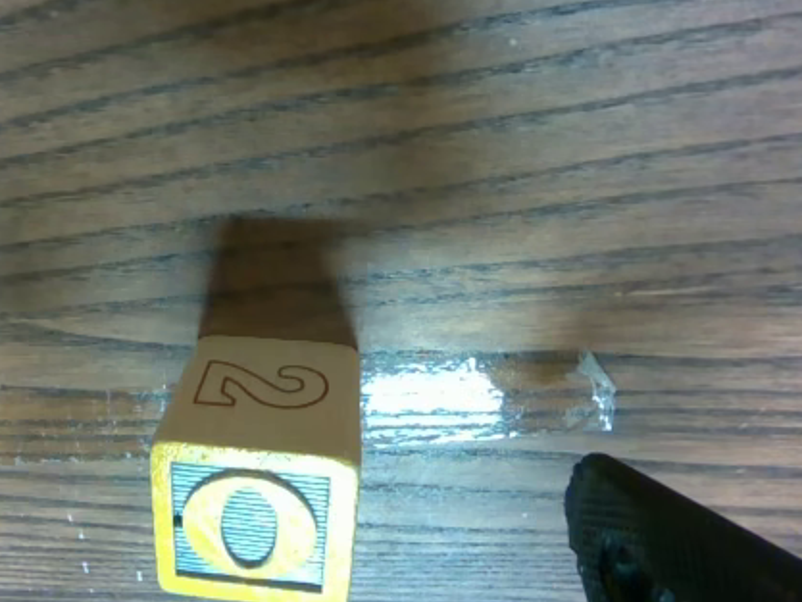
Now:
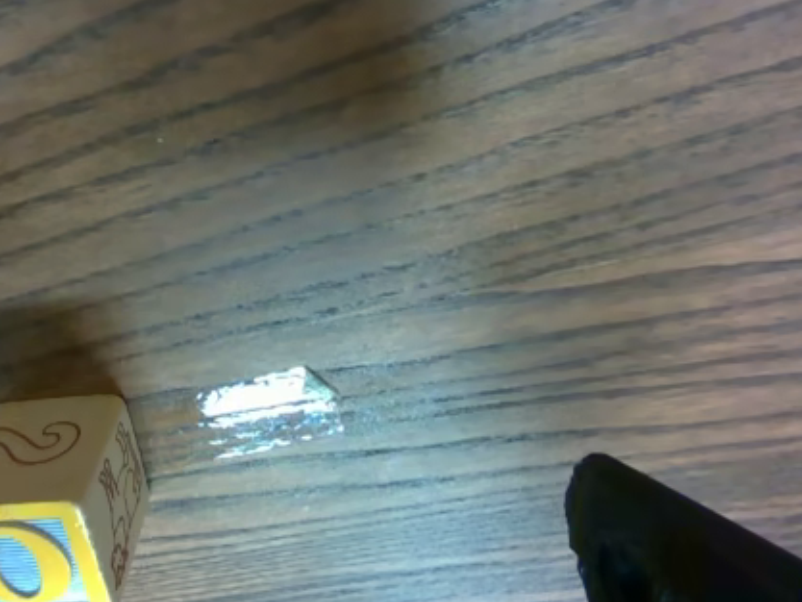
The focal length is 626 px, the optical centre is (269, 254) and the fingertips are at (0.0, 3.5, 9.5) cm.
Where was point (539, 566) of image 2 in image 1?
out of view
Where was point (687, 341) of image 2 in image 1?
out of view
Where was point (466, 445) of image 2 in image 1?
[743, 472]
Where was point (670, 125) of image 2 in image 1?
out of view
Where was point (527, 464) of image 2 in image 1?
out of view
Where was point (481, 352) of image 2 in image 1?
out of view
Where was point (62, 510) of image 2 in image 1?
[335, 469]
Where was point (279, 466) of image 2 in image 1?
[511, 461]
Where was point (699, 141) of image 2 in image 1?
out of view
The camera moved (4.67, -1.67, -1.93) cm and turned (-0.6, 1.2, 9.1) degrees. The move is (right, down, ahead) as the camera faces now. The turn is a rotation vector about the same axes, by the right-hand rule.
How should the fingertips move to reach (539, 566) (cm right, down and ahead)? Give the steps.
Same point in image 1: out of view, so can't triangulate
Depth ~ 14.8 cm
Right of the camera = (x - centre x) * depth / focal length = (539 - 269) * 14.8 / 626 = 6.4 cm
Down from the camera = (y - centre y) * depth / focal length = (566 - 254) * 14.8 / 626 = 7.4 cm
From the fingertips = (right, down, depth) - fingertips = (6.4, 7.4, 14.8) - (0.0, 3.5, 9.5) = (6.4, 3.9, 5.3) cm
Between the fingers? no
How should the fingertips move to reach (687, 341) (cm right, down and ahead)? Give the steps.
Same point in image 1: out of view, so can't triangulate
Depth ~ 12.1 cm
Right of the camera = (x - centre x) * depth / focal length = (687 - 269) * 12.1 / 626 = 8.1 cm
Down from the camera = (y - centre y) * depth / focal length = (341 - 254) * 12.1 / 626 = 1.7 cm
From the fingertips = (right, down, depth) - fingertips = (8.1, 1.7, 12.1) - (0.0, 3.5, 9.5) = (8.1, -1.8, 2.6) cm
Between the fingers? no
